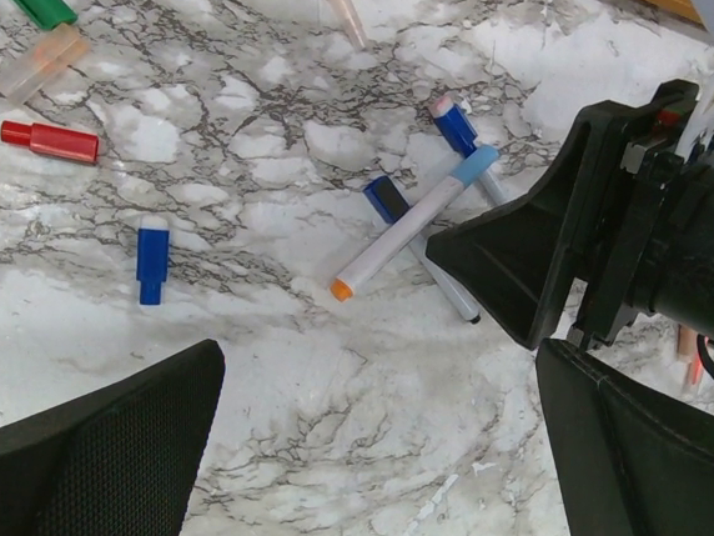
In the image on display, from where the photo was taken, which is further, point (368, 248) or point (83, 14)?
point (368, 248)

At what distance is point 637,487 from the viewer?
83 mm

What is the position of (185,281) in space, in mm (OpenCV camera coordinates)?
(-81, 7, 266)

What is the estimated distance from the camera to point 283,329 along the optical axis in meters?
0.285

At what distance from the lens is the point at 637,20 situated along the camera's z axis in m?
0.362

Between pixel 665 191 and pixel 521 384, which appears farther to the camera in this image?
pixel 521 384

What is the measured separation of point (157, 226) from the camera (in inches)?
10.25

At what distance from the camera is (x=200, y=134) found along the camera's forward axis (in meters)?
0.265

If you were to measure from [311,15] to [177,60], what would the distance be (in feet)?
0.232

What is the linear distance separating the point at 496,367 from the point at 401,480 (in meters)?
0.090

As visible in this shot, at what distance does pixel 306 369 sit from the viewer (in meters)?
0.290

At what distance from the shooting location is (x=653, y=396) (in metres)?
0.094

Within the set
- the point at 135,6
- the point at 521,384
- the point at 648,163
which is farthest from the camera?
the point at 521,384

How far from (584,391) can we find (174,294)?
0.207 metres

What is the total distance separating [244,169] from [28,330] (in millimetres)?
118

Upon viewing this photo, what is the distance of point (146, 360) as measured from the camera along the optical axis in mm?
262

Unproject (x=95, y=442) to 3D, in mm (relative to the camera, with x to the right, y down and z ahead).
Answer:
(-42, 28, 90)

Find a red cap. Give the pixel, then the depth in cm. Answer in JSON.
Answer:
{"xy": [53, 140], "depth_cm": 23.2}

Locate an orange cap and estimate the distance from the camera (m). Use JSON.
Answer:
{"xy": [40, 60], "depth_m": 0.233}
